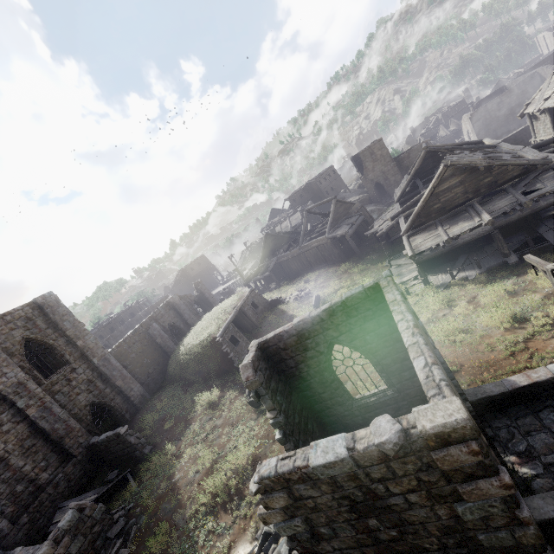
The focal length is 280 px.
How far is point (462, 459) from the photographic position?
4227mm

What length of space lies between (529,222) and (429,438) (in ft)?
64.8

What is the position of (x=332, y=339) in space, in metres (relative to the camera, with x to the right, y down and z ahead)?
(2.09, 2.35, 10.35)

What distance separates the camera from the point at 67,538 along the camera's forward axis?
1075 cm

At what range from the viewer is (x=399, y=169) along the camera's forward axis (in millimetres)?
48312

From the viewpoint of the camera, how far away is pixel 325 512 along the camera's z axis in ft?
17.7

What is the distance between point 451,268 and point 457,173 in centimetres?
619

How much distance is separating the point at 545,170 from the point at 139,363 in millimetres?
30924

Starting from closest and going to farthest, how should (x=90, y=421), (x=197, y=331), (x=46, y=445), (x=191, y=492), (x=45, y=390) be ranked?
1. (x=191, y=492)
2. (x=46, y=445)
3. (x=45, y=390)
4. (x=90, y=421)
5. (x=197, y=331)

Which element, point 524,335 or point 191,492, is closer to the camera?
point 524,335

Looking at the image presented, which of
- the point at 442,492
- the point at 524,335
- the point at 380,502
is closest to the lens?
the point at 442,492

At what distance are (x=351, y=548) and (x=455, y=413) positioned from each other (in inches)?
158

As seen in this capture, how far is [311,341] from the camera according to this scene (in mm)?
10555

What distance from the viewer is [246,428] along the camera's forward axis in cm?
1466

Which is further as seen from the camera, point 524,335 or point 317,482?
point 524,335

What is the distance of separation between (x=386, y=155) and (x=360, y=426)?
46864 mm

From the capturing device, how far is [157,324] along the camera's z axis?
2659cm

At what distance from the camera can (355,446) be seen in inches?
186

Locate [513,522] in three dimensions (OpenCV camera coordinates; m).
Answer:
(3.95, 4.09, 4.62)

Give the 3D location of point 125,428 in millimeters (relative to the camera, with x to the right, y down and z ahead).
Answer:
(-8691, 8741, 15938)

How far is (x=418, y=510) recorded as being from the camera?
4910mm

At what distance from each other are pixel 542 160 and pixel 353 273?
15.3 m

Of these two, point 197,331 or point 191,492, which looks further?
point 197,331
